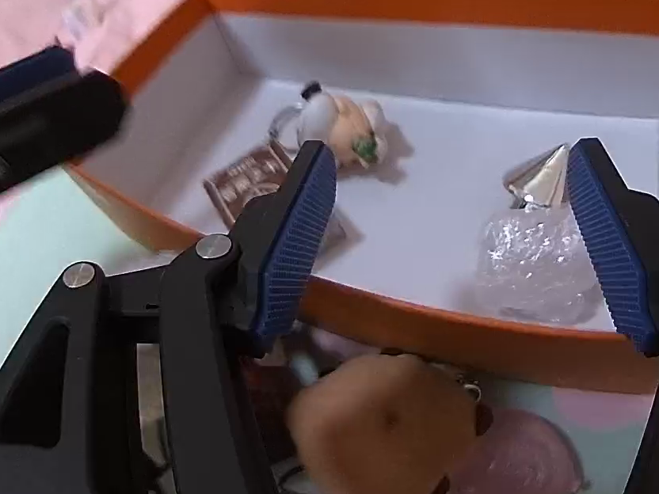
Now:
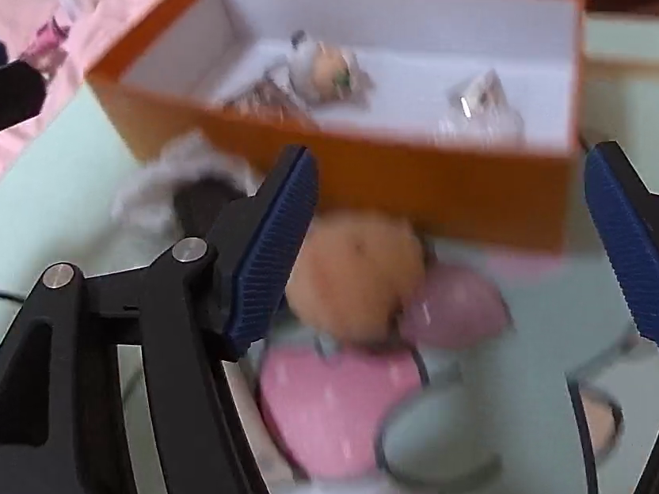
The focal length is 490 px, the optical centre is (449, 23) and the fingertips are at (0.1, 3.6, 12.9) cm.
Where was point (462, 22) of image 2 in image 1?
[528, 68]
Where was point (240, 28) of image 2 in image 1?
[244, 63]
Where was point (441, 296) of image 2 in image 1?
[498, 460]
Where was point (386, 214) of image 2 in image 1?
[427, 357]
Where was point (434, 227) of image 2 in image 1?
[489, 369]
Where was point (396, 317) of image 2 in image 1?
[441, 493]
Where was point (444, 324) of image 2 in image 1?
out of view
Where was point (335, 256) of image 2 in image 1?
[362, 431]
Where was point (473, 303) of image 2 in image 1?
[537, 467]
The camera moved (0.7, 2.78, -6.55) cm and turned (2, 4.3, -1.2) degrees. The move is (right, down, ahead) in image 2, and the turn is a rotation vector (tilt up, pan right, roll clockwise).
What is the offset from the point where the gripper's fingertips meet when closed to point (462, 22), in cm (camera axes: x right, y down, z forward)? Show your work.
Match in image 1: (528, 68)
Lens distortion: small
With the camera's turn undone = (528, 68) rotated by (-2, -4.3, 1.2) degrees = (490, 86)
Parallax in y = 86 - 22 = 64 px
Pixels from centre = 86 - 23 = 63 px
Depth = (focal length * move down - pixels from centre * move ahead) / parallax = (490 * 2.78 - 63 * (-6.55)) / 64 = (1362.2 - (-412.65)) / 64 = 1774.85 / 64 = 27.7 cm
Right of the camera = (x - centre x) * depth / focal length = (462 - 449) * 27.7 / 490 = 0.7 cm
Down from the camera = (y - centre y) * depth / focal length = (22 - 23) * 27.7 / 490 = -0.1 cm
Offset = (right, down, depth) - fingertips = (0.7, -0.1, 27.7) - (0.1, 3.6, 12.9) = (0.6, -3.7, 14.8) cm
Would closing now pinch that exact spot? no
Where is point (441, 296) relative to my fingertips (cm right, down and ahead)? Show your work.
Match in image 1: (498, 460)
Lens distortion: too large to triangulate
Depth by eye ≈ 15.3 cm
Right of the camera ≈ -0.3 cm
Down from the camera ≈ 9.6 cm
Offset = (right, down, depth) - fingertips = (-0.3, 9.6, 15.3) - (0.1, 3.6, 12.9) = (-0.4, 6.0, 2.4) cm
Would closing now pinch that exact spot? no
